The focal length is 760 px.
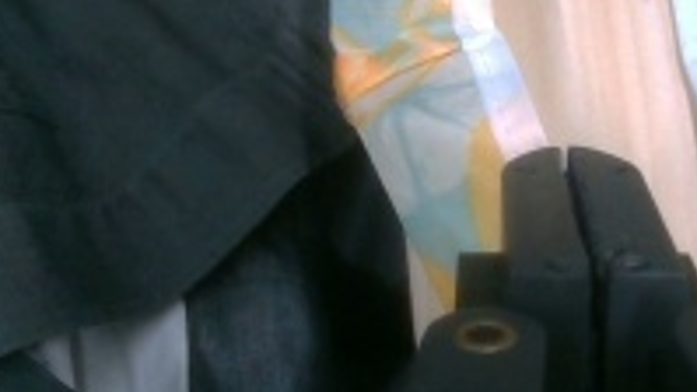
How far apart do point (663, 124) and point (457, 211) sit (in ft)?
0.170

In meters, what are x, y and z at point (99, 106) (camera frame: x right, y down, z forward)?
(-0.066, -0.025, 0.222)

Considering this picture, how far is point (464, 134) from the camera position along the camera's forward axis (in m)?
0.117

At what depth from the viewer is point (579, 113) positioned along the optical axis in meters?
0.144

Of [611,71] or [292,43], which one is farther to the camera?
[292,43]

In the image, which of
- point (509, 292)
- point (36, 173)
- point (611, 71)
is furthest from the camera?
point (36, 173)

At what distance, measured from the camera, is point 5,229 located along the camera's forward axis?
0.199m

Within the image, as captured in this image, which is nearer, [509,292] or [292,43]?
[509,292]

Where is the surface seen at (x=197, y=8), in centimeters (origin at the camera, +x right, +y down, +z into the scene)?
(-4.5, -5.8, 24.3)

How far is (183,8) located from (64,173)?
63mm

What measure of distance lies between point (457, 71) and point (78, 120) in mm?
134

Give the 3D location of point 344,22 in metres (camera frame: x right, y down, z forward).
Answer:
(0.000, -0.031, 0.137)

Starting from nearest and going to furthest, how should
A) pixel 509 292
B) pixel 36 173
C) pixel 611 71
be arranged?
pixel 509 292 < pixel 611 71 < pixel 36 173

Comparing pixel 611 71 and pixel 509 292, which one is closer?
pixel 509 292

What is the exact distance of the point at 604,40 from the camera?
0.496ft

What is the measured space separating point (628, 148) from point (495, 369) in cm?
8.7

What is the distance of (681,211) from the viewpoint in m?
0.132

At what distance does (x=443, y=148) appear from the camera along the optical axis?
120 mm

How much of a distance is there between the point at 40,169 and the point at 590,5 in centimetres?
14.3

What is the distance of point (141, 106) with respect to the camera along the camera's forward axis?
8.78 inches

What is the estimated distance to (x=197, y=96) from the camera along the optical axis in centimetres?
22.6

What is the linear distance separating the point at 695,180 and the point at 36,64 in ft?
0.581

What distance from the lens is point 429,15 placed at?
125 mm
